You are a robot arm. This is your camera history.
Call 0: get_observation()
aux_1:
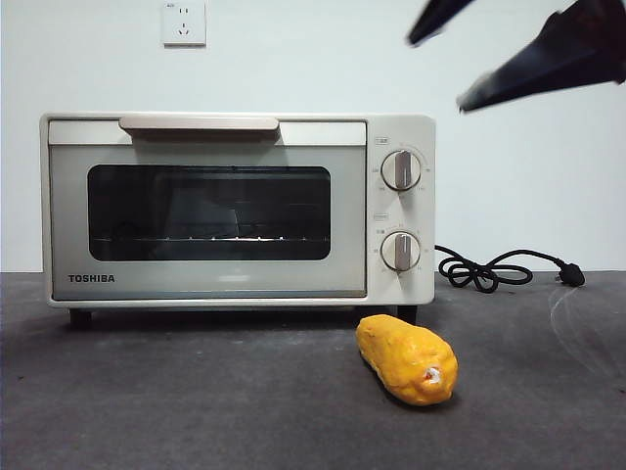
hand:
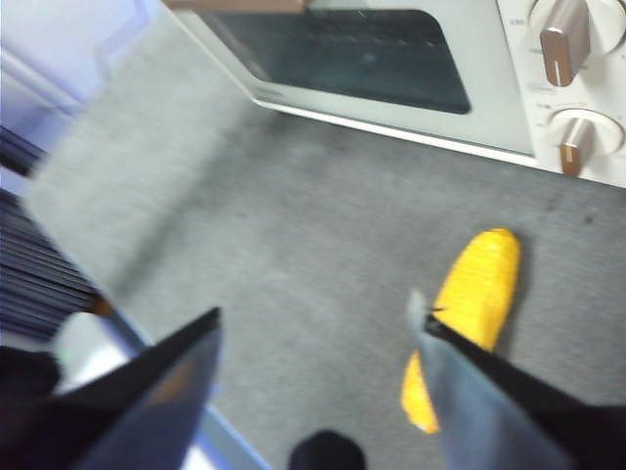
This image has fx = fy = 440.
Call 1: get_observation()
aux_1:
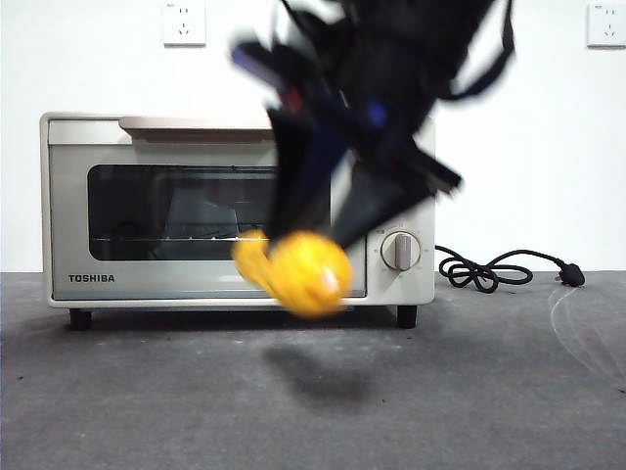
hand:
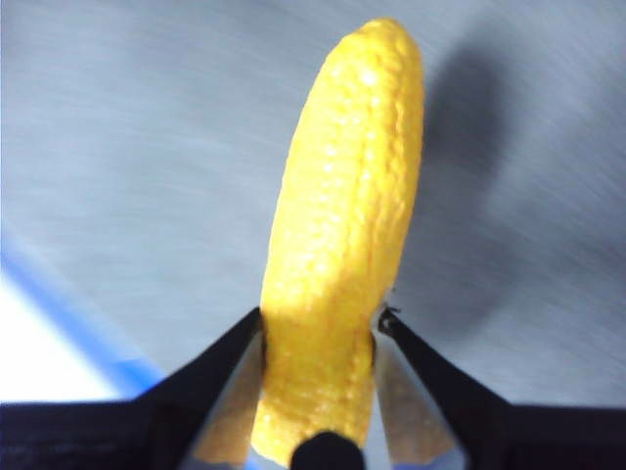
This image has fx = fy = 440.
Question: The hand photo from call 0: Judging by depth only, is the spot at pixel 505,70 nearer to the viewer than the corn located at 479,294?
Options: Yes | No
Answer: Yes

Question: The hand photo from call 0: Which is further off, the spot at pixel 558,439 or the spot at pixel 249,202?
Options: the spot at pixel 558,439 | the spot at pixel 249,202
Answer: the spot at pixel 249,202

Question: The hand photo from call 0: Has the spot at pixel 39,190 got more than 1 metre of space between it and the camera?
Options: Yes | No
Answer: No

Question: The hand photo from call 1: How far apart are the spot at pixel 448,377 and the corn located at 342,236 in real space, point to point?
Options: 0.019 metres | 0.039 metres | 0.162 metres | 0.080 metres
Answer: 0.039 metres

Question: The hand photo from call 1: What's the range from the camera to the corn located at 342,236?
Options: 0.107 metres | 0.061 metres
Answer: 0.107 metres

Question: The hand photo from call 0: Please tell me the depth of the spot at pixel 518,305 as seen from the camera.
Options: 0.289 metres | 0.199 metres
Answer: 0.289 metres

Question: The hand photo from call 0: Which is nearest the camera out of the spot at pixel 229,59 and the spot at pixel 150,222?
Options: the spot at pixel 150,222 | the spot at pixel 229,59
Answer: the spot at pixel 229,59

